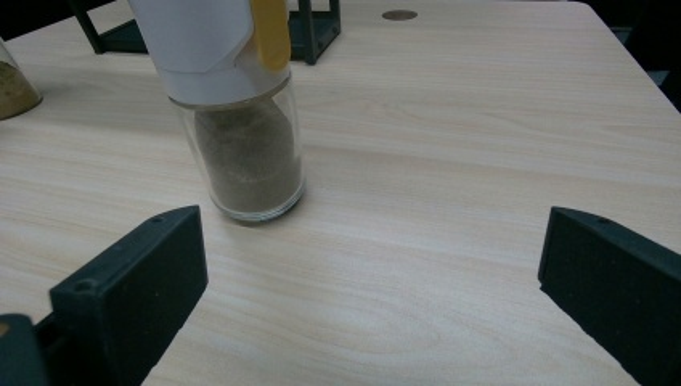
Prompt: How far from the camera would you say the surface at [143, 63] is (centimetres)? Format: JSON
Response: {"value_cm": 37.2}

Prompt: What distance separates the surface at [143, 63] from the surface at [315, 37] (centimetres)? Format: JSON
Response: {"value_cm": 18.8}

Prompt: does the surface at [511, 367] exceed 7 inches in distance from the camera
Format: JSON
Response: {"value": false}

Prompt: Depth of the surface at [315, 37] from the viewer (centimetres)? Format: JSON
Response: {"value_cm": 35.2}

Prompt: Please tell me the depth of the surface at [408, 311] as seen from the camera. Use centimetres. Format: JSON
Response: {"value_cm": 14.5}

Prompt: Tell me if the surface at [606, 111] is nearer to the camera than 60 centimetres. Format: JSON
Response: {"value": true}

